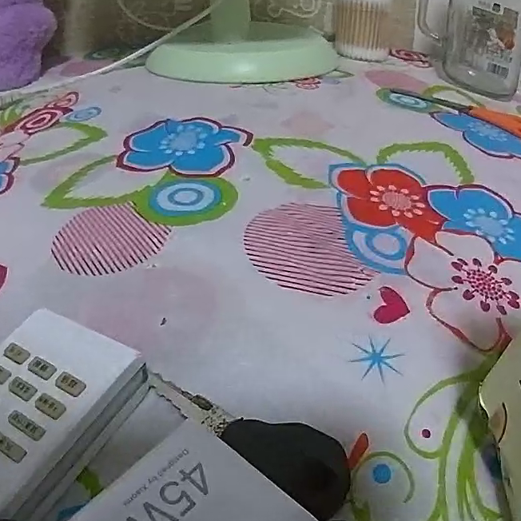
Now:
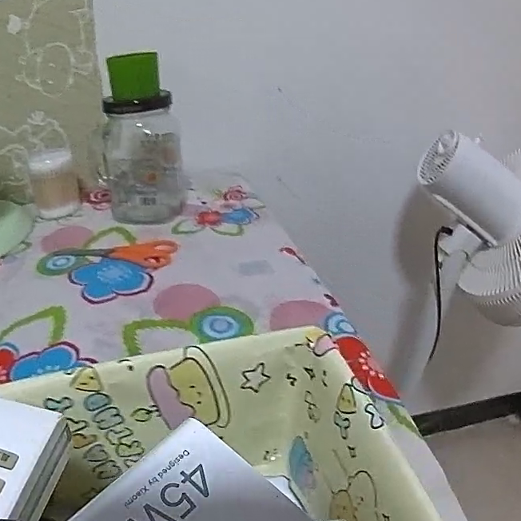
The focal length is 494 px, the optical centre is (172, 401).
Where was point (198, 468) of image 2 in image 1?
moved
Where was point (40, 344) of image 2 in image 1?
[449, 178]
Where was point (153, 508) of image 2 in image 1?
moved
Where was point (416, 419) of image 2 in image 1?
out of view
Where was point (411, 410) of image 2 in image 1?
out of view
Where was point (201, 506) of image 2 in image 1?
moved
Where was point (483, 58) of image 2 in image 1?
out of view
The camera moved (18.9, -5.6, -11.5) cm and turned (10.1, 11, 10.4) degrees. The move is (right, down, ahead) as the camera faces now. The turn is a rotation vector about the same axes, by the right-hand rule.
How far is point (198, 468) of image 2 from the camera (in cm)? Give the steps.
Same point in image 1: it moved, so can't triangulate
Depth by eye ≈ 10.9 cm
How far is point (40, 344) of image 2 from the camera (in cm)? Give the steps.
Same point in image 1: (449, 178)
Lens distortion: too large to triangulate
Depth by eye ≈ 37.8 cm
